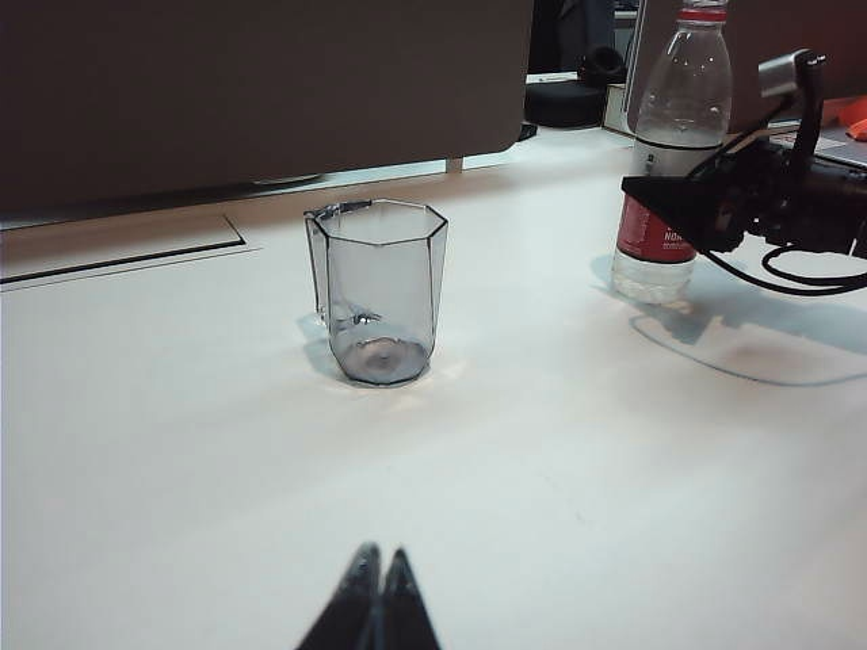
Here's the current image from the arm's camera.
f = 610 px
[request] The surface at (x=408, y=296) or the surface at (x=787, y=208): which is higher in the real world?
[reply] The surface at (x=787, y=208) is higher.
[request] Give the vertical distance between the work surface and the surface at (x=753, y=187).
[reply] It's 111mm up.
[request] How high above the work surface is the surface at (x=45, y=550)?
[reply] It's 0mm up.
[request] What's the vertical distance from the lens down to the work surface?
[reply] The camera is at 237mm.
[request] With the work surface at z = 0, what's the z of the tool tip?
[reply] I'd estimate 157mm.
